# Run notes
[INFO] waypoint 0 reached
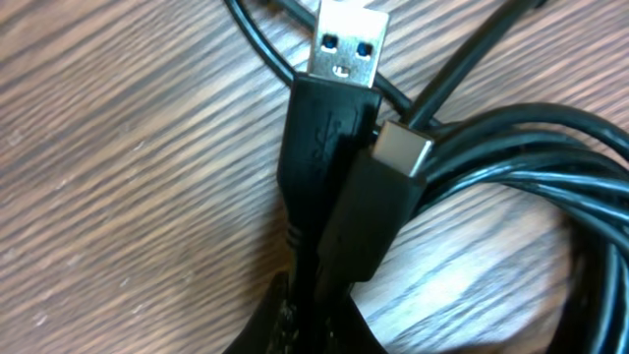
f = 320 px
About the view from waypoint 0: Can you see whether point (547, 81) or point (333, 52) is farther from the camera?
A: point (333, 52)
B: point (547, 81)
B
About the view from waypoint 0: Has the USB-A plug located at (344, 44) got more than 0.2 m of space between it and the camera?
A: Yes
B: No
B
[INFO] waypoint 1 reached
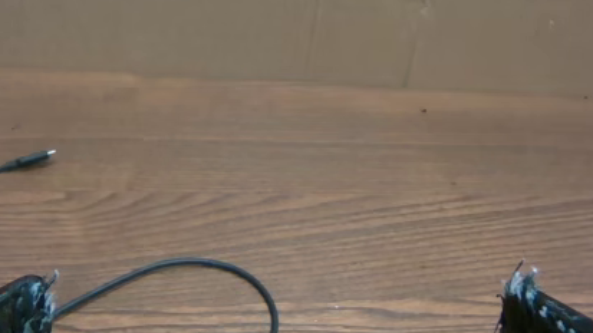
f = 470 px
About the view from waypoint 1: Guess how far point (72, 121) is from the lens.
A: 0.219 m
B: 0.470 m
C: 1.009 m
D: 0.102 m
B
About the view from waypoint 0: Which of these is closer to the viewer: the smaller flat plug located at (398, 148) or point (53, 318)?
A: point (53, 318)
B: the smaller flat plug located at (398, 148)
B
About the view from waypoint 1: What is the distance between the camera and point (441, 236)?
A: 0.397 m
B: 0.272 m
A
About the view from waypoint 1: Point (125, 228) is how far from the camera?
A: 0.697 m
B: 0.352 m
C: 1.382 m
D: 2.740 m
B
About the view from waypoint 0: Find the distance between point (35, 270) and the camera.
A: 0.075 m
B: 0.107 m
B
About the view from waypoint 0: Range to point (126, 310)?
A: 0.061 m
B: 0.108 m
B
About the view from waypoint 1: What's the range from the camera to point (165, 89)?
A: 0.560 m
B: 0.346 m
A
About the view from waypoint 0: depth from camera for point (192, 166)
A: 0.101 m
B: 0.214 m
A
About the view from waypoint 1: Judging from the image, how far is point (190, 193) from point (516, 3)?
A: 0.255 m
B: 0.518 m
B
